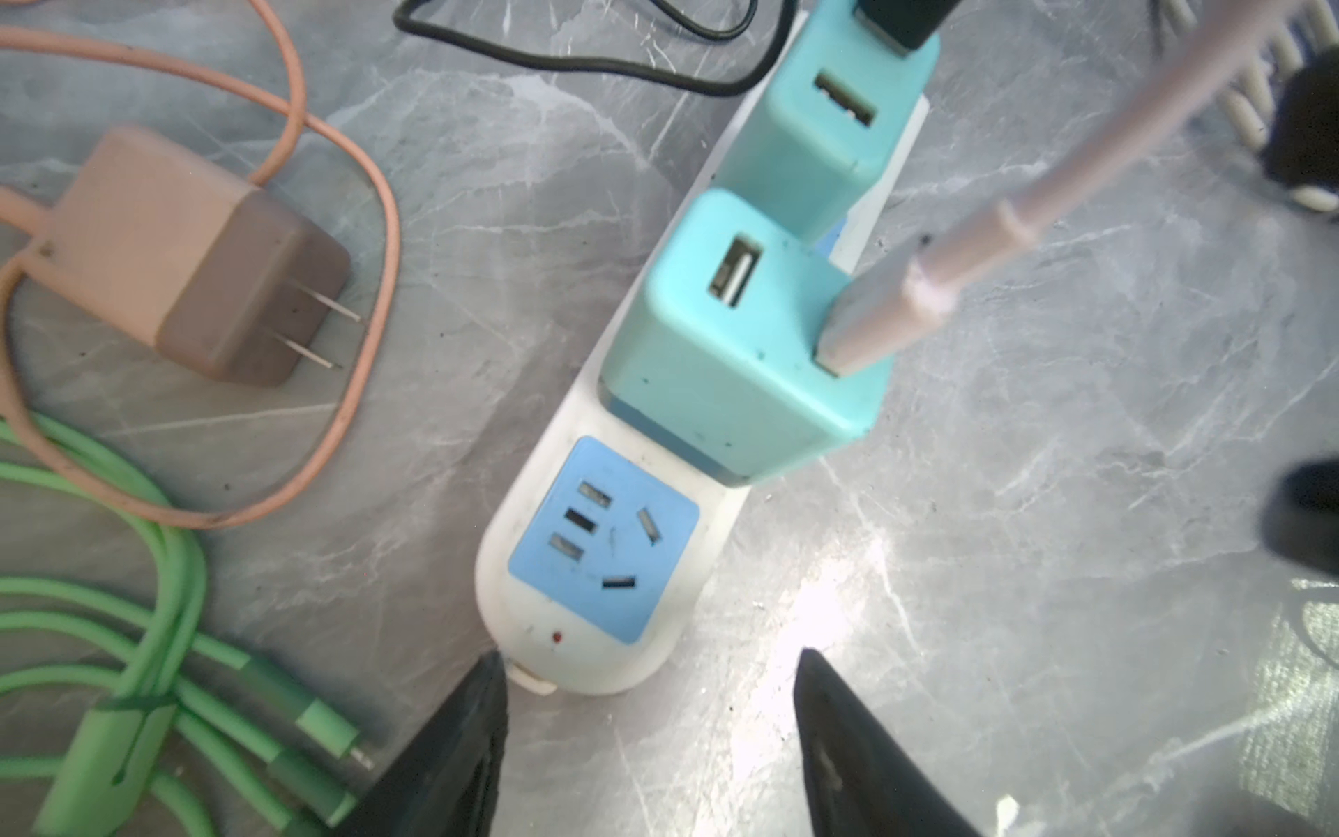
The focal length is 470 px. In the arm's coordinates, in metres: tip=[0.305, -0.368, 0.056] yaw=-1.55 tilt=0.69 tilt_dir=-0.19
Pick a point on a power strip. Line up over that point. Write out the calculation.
Power strip: at (560, 652)
Spot straight below the gripper: (647, 658)
Gap right in the picture ≈ -0.020 m
Gap up in the picture ≈ 0.002 m
Picture right, in the arm's axes = (cos(yaw), sin(yaw)) = (cos(-1.55), sin(-1.55)) = (0.021, -1.000)
Picture up, in the arm's axes = (-sin(yaw), cos(yaw)) = (1.000, 0.021)
Move = gap right × picture right + gap up × picture up = -0.020 × (0.021, -1.000) + 0.002 × (1.000, 0.021) = (0.002, 0.020) m
Target = tip + move = (0.305, -0.368) + (0.002, 0.020) = (0.307, -0.348) m
Length of the move = √(0.002² + 0.020²) = 0.02010 m
Lined up before the move (within 0.02 m)? 0.02010 ≥ 0.02, so no
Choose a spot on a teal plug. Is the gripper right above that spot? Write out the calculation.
Teal plug: at (811, 152)
Spot straight below the gripper: (647, 658)
Gap right in the picture ≈ 0.022 m
Gap up in the picture ≈ 0.089 m
Picture right, in the arm's axes = (cos(yaw), sin(yaw)) = (cos(-1.55), sin(-1.55)) = (0.021, -1.000)
Picture up, in the arm's axes = (-sin(yaw), cos(yaw)) = (1.000, 0.021)
Move = gap right × picture right + gap up × picture up = 0.022 × (0.021, -1.000) + 0.089 × (1.000, 0.021) = (0.089, -0.020) m
Target = tip + move = (0.305, -0.368) + (0.089, -0.020) = (0.394, -0.388) m
Length of the move = √(0.089² + (-0.020)²) = 0.091 m
Lined up (within 0.02 m)? 0.091 ≥ 0.02, so no
